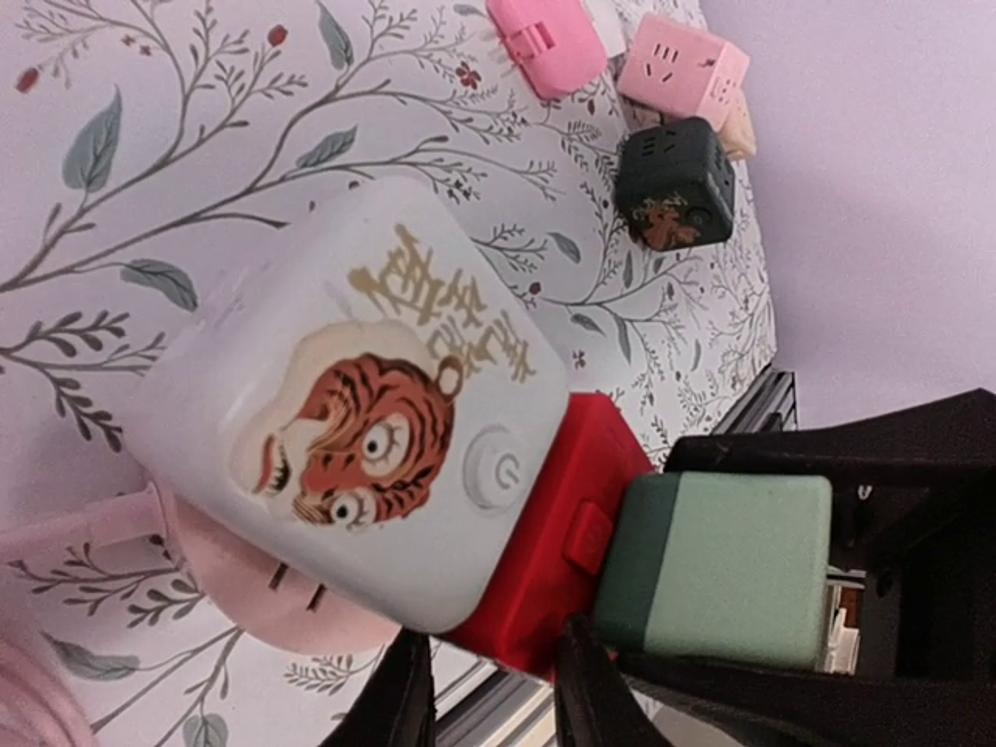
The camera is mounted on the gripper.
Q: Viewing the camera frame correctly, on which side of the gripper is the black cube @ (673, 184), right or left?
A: right
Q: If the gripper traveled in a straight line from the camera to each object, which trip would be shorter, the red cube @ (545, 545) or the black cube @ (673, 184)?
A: the red cube
